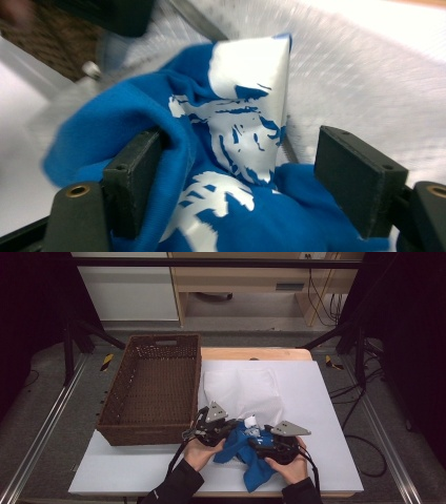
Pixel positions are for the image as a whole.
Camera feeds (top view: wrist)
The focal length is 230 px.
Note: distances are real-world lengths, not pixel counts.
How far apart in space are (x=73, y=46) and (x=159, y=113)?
0.168m

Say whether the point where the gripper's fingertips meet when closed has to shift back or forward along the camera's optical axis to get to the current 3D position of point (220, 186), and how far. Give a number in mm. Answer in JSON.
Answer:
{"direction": "back", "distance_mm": 24}

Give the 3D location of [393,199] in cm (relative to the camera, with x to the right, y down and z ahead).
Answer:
(4.9, 2.1, 6.5)

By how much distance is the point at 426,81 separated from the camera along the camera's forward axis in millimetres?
195

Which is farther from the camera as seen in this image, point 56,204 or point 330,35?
point 330,35

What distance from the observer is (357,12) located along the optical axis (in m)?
0.288

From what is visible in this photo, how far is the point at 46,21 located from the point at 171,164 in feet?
0.615

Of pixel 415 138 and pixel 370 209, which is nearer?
pixel 370 209

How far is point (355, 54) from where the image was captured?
0.227 meters

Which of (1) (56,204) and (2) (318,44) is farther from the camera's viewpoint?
(2) (318,44)

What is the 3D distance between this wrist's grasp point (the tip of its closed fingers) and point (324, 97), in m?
0.115

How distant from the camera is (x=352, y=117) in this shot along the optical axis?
176 millimetres

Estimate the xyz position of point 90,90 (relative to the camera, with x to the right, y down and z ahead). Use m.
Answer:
(-0.128, -0.034, 0.221)

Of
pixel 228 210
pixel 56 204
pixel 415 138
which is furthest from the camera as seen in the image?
pixel 415 138

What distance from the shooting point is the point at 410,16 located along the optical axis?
27.0 centimetres

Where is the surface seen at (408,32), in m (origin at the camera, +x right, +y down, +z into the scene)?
(0.202, -0.101, 0.246)

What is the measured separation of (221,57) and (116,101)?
49 mm

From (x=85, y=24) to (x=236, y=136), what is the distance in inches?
6.98

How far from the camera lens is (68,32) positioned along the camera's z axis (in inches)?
7.48

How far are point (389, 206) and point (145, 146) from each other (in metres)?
0.077

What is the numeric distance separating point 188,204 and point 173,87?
0.156 ft

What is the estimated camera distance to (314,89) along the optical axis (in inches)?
7.85

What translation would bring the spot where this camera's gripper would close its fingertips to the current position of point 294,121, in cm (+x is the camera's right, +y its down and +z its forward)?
(4.8, -1.0, 6.7)

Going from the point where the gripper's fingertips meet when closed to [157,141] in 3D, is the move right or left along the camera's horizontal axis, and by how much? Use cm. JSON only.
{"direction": "left", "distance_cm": 3.3}

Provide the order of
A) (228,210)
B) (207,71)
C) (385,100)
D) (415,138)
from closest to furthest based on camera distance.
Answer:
1. (228,210)
2. (207,71)
3. (415,138)
4. (385,100)

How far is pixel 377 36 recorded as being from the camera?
9.75 inches

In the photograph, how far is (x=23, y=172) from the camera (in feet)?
0.551
